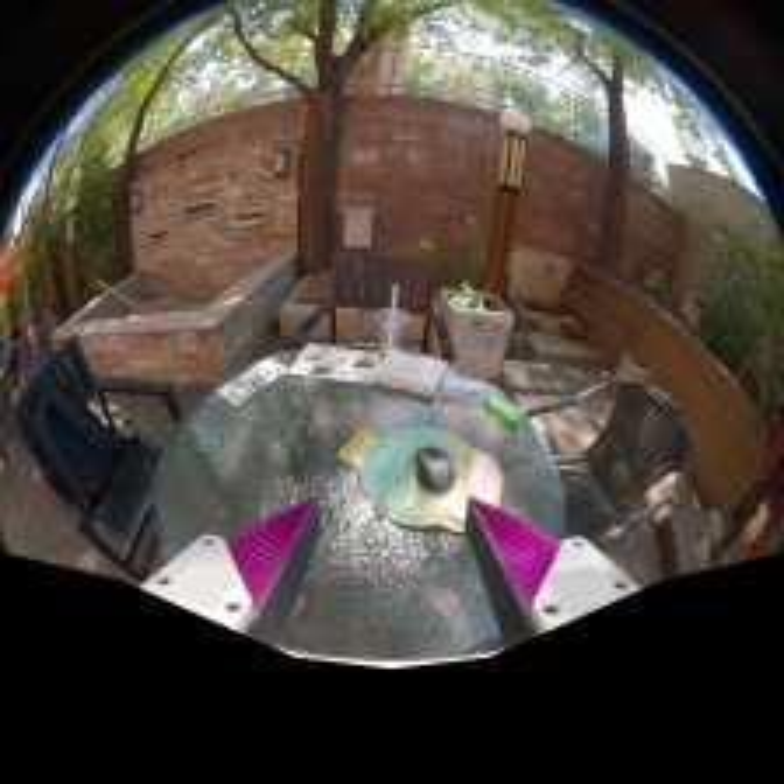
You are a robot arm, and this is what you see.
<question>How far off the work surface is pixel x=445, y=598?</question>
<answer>It's 0 millimetres up.</answer>
